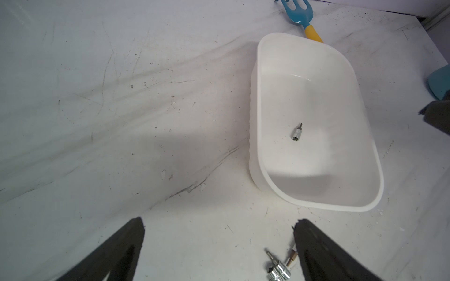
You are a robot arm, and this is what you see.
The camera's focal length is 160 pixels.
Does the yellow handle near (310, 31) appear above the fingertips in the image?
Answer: yes
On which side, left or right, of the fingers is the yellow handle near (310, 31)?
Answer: right
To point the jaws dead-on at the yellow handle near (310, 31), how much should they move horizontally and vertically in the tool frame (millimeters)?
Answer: 197 mm to the right; 128 mm up
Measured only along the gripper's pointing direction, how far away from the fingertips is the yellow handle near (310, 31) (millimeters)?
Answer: 348 mm
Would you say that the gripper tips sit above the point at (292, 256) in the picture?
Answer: yes
